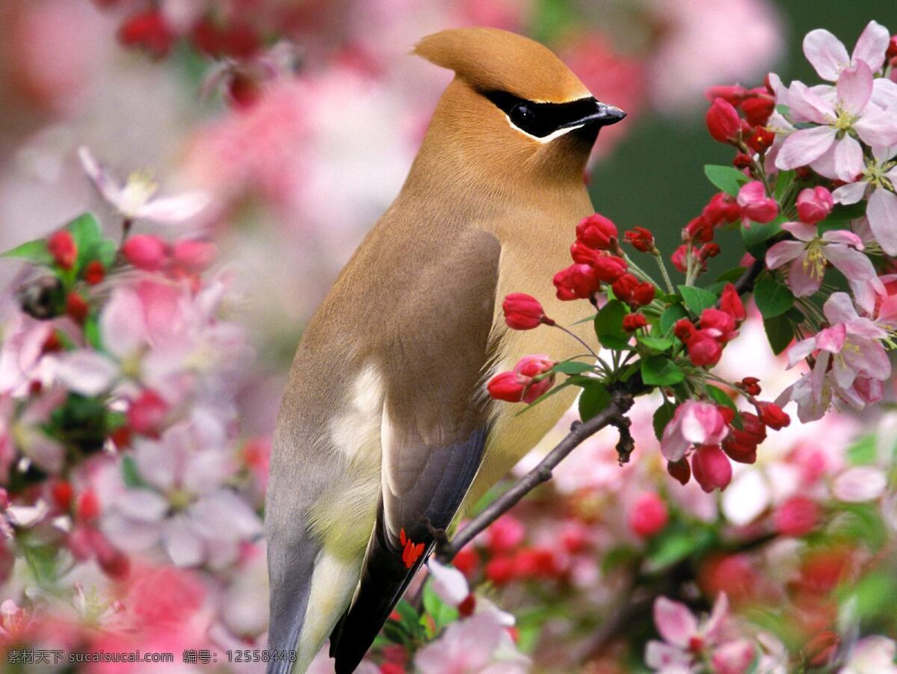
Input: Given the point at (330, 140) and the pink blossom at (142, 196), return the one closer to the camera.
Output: The pink blossom at (142, 196)
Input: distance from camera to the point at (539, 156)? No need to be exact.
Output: 0.46 metres
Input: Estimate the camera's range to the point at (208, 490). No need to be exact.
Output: 0.48 metres
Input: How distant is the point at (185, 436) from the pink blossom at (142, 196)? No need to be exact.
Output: 0.06 metres
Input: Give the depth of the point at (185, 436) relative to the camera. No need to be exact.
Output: 0.47 metres
